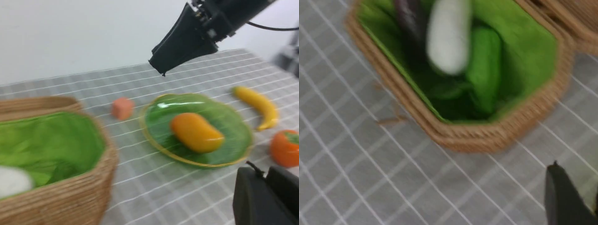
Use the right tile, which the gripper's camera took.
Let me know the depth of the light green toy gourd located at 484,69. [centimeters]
33.3 cm.
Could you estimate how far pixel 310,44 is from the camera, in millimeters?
473 mm.
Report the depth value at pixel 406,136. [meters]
0.399 m.
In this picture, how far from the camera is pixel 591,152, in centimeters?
34.6 cm.
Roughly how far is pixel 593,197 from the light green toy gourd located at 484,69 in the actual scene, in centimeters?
20.6 cm.
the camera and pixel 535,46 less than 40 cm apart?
Yes.
